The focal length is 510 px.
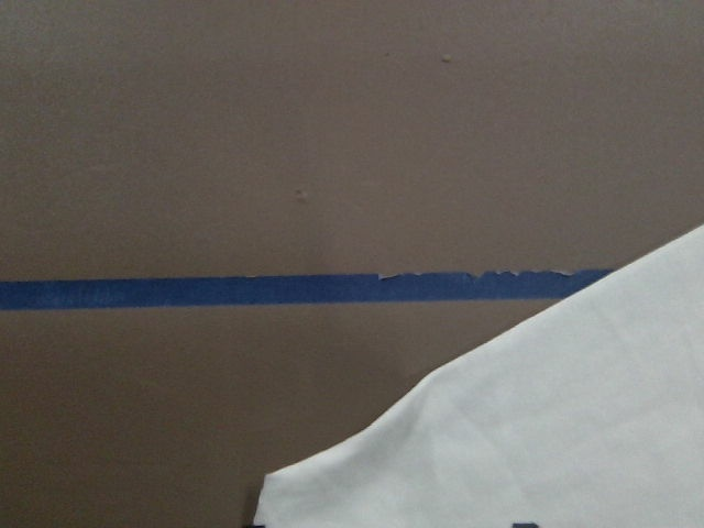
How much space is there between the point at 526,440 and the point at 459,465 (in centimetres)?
2.4

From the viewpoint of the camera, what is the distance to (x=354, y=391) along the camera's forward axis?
0.175m

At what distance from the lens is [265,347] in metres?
0.175

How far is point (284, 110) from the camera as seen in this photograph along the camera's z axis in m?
0.179

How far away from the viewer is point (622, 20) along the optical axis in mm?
183

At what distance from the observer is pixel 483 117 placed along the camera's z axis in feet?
0.591

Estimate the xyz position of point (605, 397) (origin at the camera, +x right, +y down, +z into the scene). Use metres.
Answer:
(0.087, 0.045, 0.175)

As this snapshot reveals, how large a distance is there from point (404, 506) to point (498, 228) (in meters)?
0.100

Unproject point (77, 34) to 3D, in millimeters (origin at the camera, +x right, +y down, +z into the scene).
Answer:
(-97, -82, 179)

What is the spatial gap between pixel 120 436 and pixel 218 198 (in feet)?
0.286

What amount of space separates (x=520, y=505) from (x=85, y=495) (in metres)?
0.147

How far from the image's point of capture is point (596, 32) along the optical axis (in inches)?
7.18

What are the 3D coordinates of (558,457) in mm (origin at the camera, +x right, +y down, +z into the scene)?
(70, 65, 174)

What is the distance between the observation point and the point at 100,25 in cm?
17.9

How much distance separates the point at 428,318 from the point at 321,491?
0.219 ft

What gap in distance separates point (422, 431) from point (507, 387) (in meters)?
0.033

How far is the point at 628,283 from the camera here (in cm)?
17.8

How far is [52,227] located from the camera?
176 millimetres
